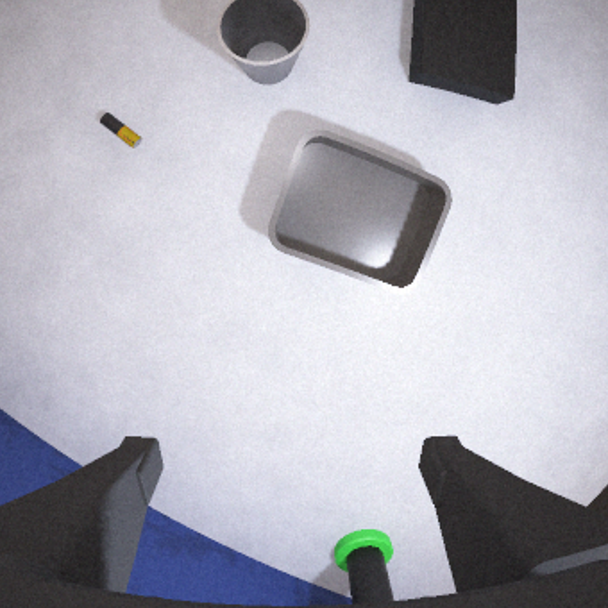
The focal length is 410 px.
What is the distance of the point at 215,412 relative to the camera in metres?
0.471

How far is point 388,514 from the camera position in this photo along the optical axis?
529mm

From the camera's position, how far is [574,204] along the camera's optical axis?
419 mm

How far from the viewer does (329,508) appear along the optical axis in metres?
0.520

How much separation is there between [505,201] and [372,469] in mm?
370

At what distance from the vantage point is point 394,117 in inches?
15.37

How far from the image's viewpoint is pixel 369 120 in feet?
1.282

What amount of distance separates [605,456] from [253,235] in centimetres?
65.2

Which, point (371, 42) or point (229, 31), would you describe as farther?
point (371, 42)

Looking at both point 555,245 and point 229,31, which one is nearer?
point 229,31

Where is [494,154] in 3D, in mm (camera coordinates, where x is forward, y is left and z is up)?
(403, -208, 168)

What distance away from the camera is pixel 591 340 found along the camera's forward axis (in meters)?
0.469

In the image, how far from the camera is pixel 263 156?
39.7 cm

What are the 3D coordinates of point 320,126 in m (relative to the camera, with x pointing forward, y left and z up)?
(0.391, -0.018, 0.180)

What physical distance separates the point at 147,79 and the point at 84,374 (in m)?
0.349

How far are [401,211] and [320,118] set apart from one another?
0.125 metres
